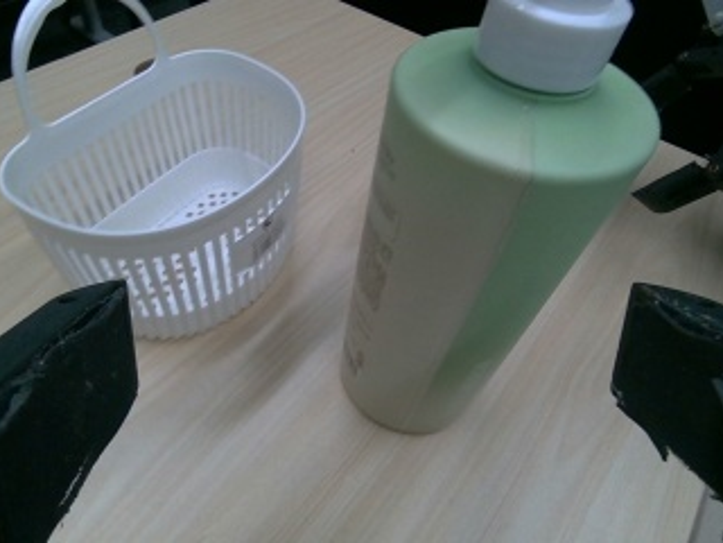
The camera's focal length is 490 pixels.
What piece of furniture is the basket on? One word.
Table
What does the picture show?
A white plastic basket with a handle and a pale green bottle with a white top stand on a light wood surface, with dark gripper fingers at the sides.
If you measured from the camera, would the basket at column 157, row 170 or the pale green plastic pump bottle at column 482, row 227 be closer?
pale green plastic pump bottle
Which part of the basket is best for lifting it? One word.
Handle
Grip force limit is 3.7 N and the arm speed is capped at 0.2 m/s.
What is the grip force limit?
The grip force limit is 3.7 N.
